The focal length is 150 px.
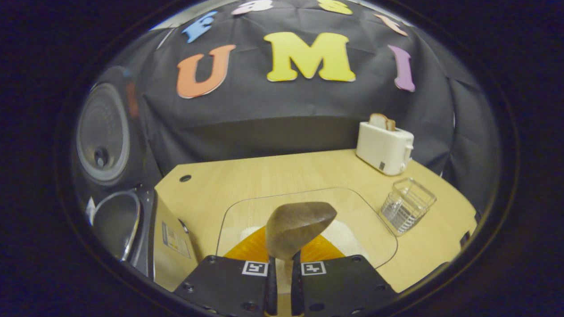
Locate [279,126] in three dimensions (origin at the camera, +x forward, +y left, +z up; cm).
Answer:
(59.3, 0.8, 15.1)

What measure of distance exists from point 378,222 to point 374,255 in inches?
3.67

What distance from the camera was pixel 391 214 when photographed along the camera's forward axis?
8.69 inches

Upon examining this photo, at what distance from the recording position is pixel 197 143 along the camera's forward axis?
64.2cm

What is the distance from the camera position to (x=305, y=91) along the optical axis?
1.727 feet

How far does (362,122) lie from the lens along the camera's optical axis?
0.529m

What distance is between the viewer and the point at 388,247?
166 mm

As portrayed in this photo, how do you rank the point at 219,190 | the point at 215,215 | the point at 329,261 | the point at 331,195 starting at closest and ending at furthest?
the point at 329,261
the point at 215,215
the point at 331,195
the point at 219,190

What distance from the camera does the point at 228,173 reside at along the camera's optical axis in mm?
511

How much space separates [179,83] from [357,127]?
2.927 ft

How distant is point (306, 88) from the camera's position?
52.2 centimetres

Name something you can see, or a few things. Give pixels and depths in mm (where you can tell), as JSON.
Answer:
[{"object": "clear rice tray", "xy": [376, 230]}, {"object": "toaster", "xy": [384, 145], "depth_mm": 411}, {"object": "wooden spoon", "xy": [297, 228], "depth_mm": 70}, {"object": "wire chopstick holder", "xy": [407, 212]}]

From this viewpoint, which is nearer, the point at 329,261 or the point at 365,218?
the point at 329,261

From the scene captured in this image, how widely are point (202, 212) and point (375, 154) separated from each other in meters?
0.592

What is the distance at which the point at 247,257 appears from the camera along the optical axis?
0.071 m

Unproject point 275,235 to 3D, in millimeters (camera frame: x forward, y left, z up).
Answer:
(74, 4, -50)

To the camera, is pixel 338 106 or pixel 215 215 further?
pixel 338 106

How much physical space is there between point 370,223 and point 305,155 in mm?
411
